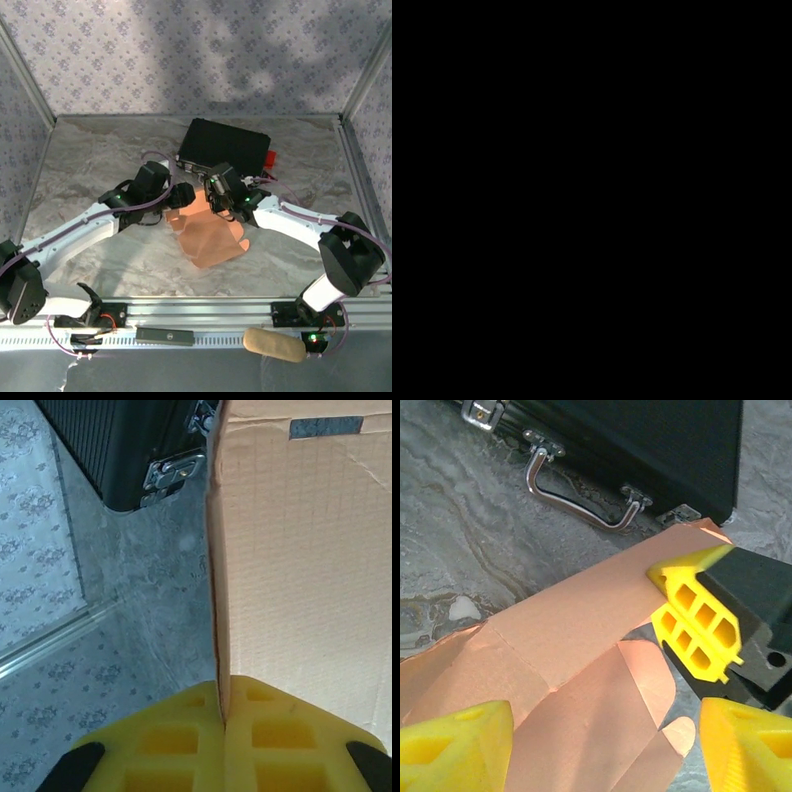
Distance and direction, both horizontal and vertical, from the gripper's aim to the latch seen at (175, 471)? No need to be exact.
Shift 28 millimeters left and 15 millimeters up.
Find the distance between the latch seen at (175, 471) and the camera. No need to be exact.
235 millimeters from the camera.
